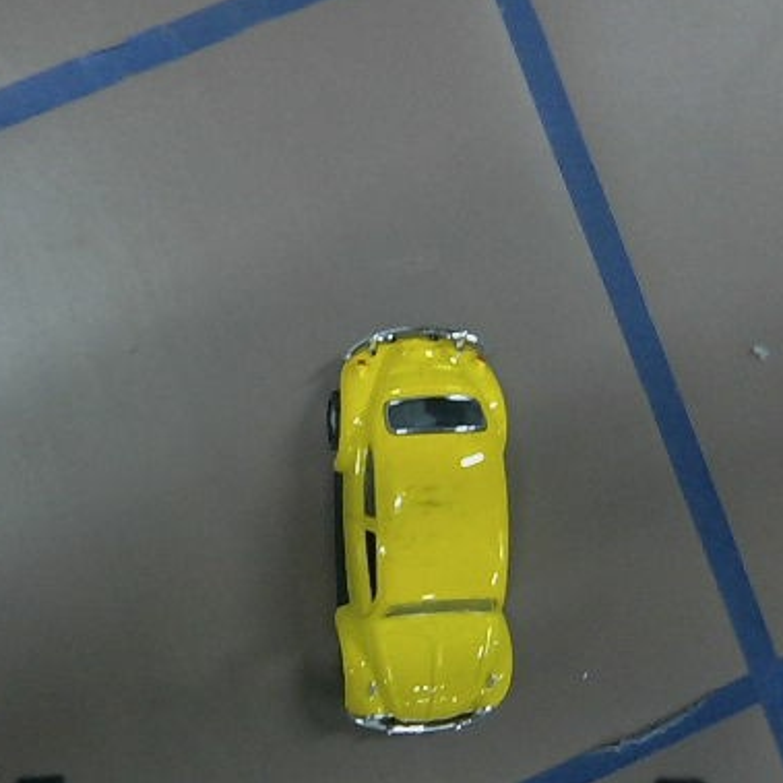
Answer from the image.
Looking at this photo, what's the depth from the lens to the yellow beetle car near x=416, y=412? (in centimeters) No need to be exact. 24 cm
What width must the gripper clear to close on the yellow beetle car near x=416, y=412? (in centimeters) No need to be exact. 4 cm
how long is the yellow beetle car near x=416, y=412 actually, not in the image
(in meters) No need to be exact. 0.11 m
